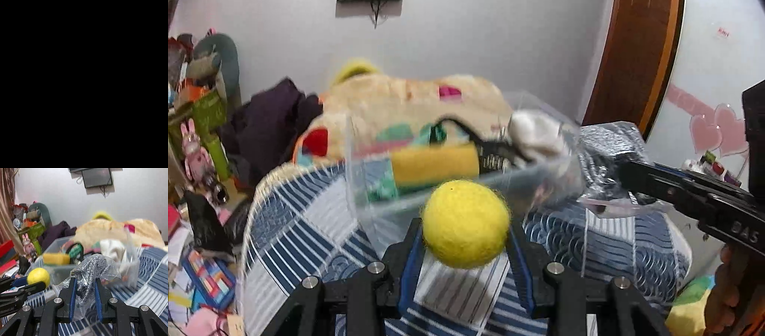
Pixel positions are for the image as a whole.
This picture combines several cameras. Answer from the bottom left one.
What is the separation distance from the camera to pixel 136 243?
546mm

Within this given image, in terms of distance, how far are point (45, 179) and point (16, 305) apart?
76.41 inches

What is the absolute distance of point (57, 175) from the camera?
1.299 metres

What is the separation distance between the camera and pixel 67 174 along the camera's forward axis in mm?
1270

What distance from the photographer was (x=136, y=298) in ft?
0.576

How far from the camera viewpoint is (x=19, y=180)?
4.783 feet

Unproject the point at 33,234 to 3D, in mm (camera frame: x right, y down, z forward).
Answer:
(-805, -288, 1501)

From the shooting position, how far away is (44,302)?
0.234m

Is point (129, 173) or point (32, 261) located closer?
point (32, 261)

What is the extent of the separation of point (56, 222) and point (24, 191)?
1034 millimetres

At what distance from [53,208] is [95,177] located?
2.987 ft

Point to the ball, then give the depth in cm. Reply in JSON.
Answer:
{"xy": [38, 276], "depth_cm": 17.7}

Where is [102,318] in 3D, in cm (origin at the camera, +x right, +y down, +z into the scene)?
(1.3, 4.7, 6.1)

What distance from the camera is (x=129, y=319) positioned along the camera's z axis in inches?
2.05

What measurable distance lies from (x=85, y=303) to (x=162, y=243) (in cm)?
70.0

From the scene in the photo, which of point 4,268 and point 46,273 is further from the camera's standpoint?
point 4,268

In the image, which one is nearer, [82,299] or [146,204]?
[82,299]

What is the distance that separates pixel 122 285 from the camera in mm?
209
